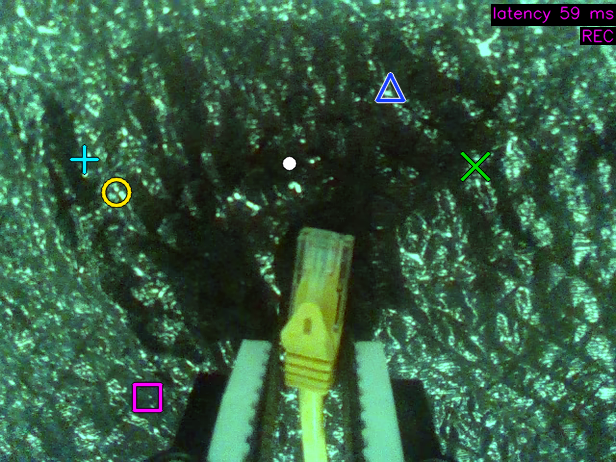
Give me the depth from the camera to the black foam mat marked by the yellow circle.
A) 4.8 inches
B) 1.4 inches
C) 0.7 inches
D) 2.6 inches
A) 4.8 inches
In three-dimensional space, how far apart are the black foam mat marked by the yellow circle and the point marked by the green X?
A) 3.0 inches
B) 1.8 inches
A) 3.0 inches
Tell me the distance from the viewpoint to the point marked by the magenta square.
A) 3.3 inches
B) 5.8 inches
B) 5.8 inches
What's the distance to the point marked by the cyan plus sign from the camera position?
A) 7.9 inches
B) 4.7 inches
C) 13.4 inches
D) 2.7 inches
B) 4.7 inches
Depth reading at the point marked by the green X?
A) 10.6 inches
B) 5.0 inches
B) 5.0 inches
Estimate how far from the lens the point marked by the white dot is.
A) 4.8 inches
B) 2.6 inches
A) 4.8 inches
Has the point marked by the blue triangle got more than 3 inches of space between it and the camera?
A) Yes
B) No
A) Yes
